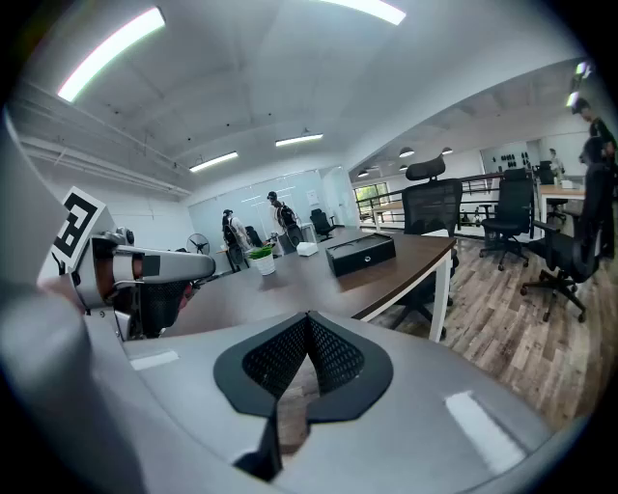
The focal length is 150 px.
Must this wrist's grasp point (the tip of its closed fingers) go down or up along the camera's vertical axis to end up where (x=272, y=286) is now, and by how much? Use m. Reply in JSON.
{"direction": "down", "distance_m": 0.130}

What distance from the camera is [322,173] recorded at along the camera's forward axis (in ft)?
15.79

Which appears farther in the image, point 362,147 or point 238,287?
point 362,147

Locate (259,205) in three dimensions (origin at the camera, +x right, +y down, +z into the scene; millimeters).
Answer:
(-1485, -1072, 4094)

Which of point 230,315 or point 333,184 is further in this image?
point 333,184

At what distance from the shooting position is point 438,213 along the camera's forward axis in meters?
0.81

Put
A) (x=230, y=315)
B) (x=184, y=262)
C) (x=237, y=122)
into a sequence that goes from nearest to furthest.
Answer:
1. (x=184, y=262)
2. (x=230, y=315)
3. (x=237, y=122)

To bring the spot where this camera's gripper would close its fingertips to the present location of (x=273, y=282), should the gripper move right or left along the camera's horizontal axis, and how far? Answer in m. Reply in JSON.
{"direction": "left", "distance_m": 0.153}

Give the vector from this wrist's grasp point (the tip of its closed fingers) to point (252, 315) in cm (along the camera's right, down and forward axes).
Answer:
(-17.0, 17.5, 30.0)

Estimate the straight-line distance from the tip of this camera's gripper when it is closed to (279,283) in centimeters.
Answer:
52.2

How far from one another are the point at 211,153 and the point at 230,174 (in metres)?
0.81

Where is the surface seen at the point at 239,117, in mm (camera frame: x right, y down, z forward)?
(-1672, -3002, 2655)

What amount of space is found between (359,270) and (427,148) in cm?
506.1

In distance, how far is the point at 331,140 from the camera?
4146 millimetres

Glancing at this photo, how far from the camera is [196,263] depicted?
0.13m

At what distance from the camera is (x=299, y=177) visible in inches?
169.38

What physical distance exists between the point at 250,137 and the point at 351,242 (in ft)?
14.33

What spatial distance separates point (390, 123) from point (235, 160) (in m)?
4.19

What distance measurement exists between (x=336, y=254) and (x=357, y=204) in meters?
4.82

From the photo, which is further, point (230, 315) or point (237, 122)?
point (237, 122)

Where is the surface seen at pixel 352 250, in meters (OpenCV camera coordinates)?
(0.157, 0.029, 0.520)

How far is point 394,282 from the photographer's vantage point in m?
0.37

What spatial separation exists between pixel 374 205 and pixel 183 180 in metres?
6.11

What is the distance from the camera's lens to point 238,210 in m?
3.98

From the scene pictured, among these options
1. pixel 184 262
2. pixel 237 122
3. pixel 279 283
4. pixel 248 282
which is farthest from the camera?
pixel 237 122

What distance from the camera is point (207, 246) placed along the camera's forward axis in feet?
12.41

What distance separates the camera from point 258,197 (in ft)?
13.38
